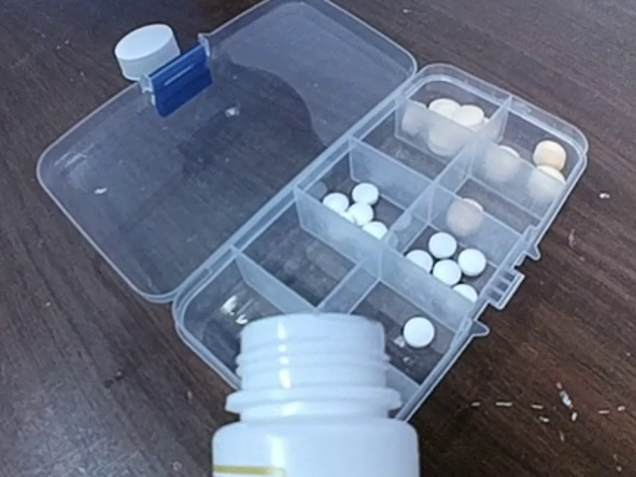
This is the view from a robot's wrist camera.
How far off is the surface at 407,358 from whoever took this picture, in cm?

It's 12.9 centimeters away.

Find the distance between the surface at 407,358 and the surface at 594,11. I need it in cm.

approx 21.8 centimeters

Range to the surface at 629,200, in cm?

The surface at 629,200 sits about 15.1 centimeters away.

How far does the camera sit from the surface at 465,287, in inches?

About 5.4 inches from the camera.

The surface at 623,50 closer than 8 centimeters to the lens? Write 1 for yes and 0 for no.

0

